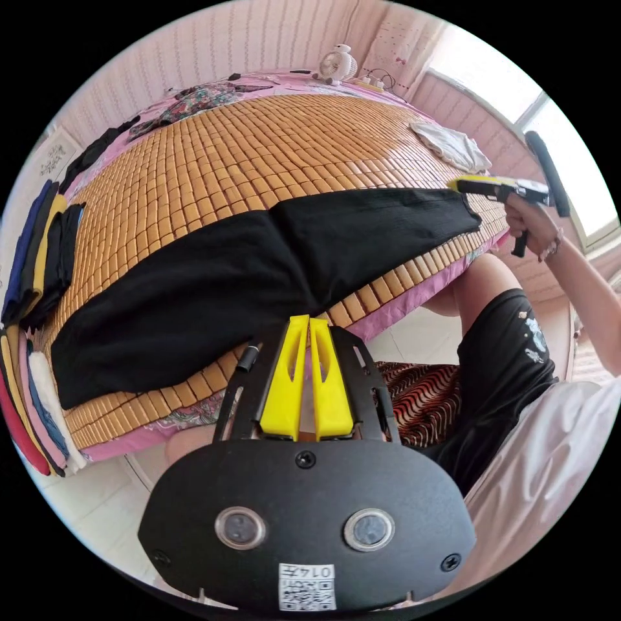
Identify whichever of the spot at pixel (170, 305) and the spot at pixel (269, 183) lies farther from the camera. the spot at pixel (269, 183)
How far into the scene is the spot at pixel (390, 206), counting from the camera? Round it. 11 inches
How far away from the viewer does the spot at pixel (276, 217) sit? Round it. 10 inches
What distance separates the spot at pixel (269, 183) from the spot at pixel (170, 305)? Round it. 10 inches
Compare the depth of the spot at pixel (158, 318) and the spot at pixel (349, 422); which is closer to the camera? the spot at pixel (349, 422)
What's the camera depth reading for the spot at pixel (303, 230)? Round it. 9 inches
